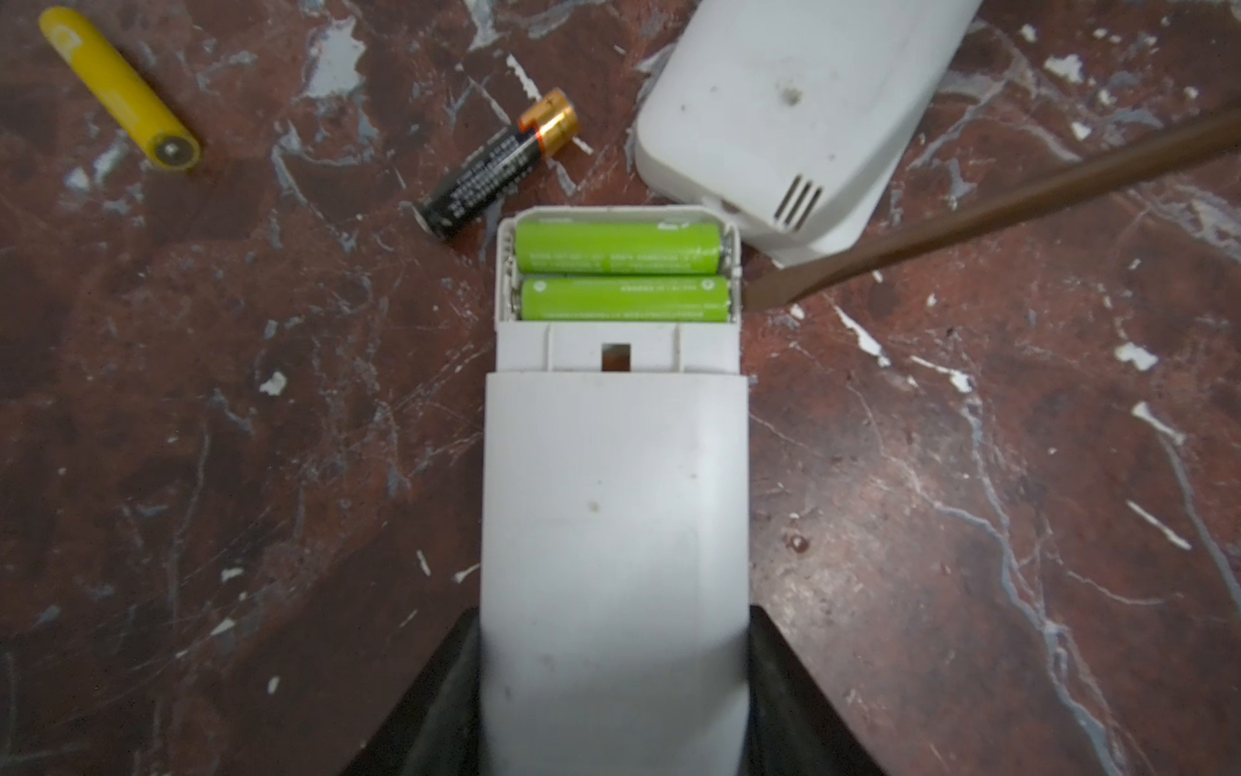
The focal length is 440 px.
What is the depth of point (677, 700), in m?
0.08
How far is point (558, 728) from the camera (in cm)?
8.0
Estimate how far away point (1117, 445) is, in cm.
9.9
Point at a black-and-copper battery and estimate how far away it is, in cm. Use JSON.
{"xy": [501, 163], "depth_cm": 9.9}
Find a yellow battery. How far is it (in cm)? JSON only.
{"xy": [161, 136], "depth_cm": 10.3}
